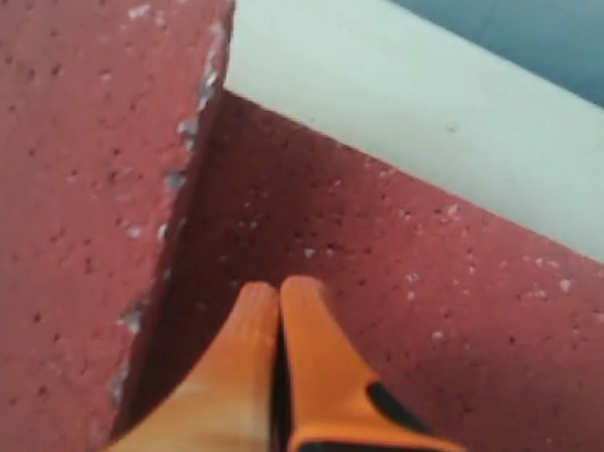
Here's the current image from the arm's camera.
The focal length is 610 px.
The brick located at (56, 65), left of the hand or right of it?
left

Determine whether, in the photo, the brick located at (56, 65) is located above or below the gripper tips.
above

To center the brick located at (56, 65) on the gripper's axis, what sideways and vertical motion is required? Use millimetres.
left 42 millimeters, up 49 millimeters

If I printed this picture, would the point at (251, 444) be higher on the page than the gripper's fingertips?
no

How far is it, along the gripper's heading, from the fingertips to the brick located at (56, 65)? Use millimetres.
~14 millimeters

